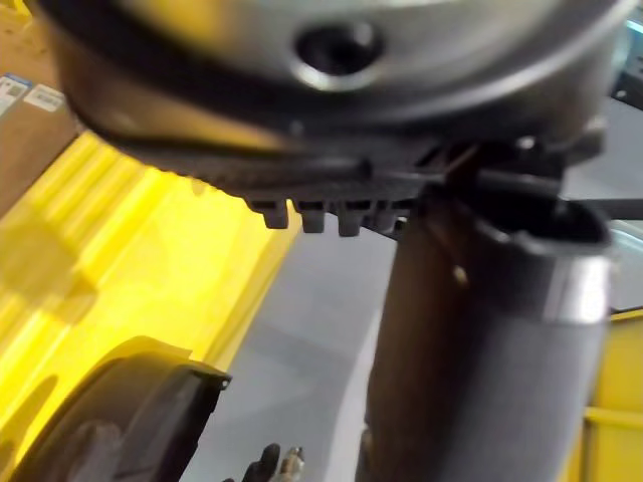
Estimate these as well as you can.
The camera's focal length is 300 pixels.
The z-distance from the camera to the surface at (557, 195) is 51 millimetres.
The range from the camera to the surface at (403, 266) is 63 millimetres.
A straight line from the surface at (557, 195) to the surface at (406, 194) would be 26 millimetres long.
